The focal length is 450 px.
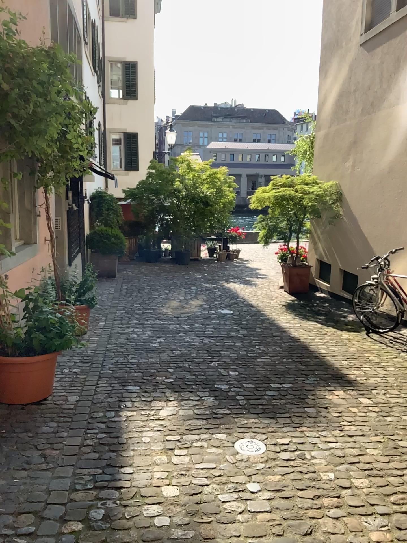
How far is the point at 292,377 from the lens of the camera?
4027 mm

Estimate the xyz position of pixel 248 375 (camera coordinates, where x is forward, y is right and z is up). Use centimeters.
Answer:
(403, 39, -94)

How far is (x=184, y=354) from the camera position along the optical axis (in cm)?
458

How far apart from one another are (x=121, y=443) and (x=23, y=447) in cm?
56

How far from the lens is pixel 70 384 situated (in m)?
3.68

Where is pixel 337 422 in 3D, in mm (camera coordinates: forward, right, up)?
(3131, 915, -1049)

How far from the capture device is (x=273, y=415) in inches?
126

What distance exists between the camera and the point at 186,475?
2.41 meters

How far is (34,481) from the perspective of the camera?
2.33 m

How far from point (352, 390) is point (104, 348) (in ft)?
8.02

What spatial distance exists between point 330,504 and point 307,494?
0.13 metres

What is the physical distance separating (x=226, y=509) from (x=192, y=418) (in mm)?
996

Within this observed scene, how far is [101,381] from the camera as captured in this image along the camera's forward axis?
3.74 meters

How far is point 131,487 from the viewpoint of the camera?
2.28m

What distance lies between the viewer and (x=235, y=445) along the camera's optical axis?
2744 millimetres

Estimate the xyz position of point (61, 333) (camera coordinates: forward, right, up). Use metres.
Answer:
(3.47, -1.09, -0.48)
